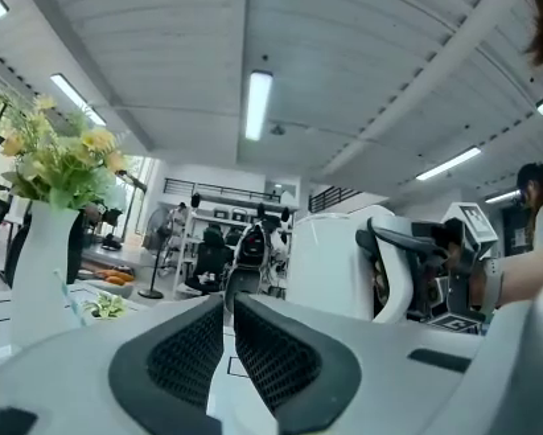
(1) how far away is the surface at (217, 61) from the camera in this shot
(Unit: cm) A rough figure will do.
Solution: 173 cm
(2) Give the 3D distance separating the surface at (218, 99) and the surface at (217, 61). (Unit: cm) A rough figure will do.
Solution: 64 cm
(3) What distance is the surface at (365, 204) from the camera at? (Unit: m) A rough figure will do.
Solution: 5.57 m
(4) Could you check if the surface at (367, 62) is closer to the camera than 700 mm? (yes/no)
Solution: No
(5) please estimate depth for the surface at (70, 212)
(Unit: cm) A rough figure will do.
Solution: 21 cm
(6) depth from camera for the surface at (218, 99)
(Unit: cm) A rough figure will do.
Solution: 235 cm
